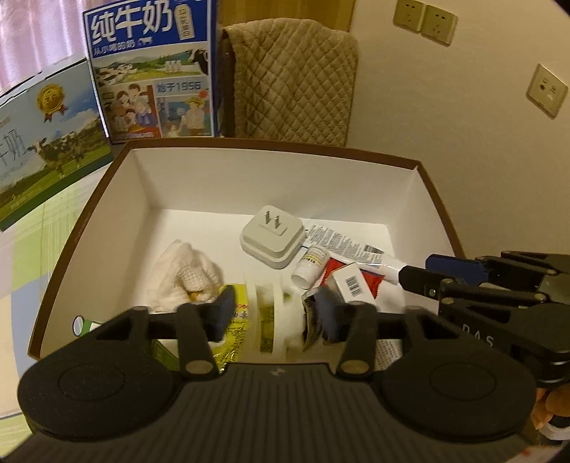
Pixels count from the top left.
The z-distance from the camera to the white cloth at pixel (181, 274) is 23.1 cm.
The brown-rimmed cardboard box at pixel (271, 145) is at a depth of 27.1 cm.
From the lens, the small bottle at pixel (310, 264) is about 28.7 cm away.
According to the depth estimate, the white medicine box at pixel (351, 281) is 23.6 cm from the camera.
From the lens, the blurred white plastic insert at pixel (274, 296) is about 27.3 cm away.
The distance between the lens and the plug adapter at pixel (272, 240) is 29.4 cm.
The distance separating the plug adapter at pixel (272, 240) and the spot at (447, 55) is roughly 60.2 cm.
